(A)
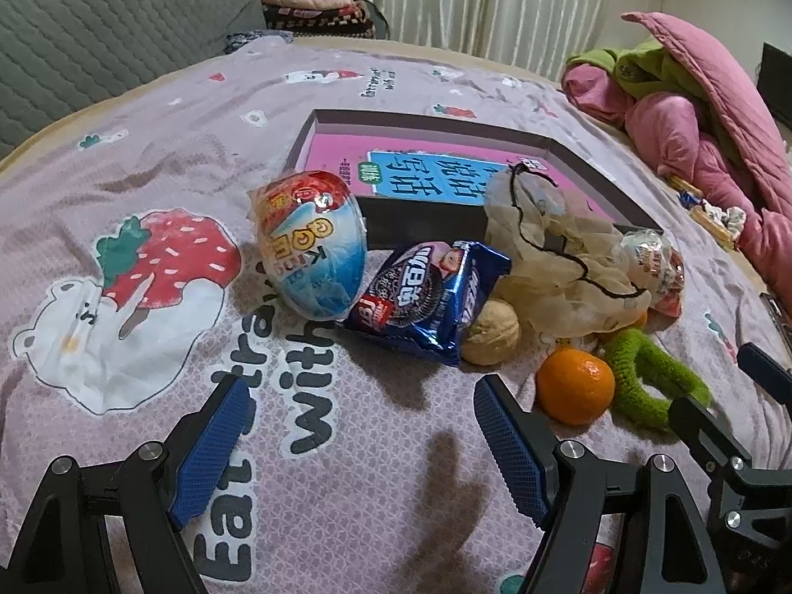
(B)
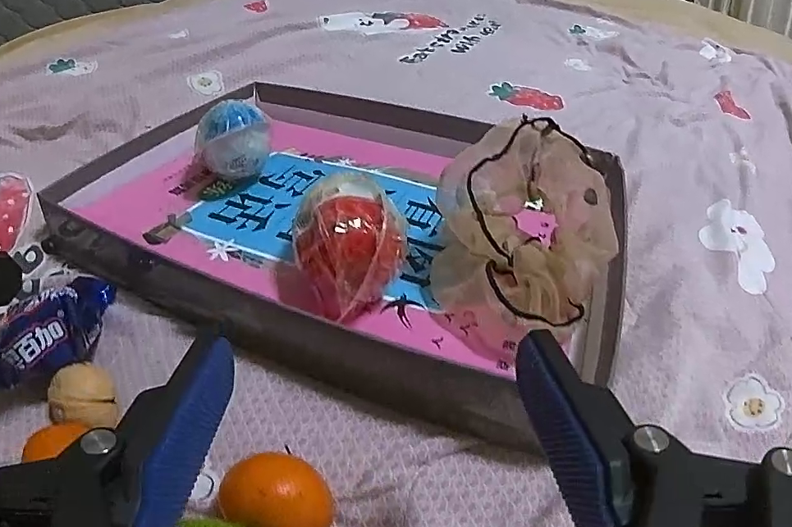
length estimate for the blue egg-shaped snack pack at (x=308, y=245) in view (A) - 71 mm
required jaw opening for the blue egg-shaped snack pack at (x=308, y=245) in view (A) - 48 mm
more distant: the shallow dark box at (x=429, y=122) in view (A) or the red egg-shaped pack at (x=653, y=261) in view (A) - The shallow dark box
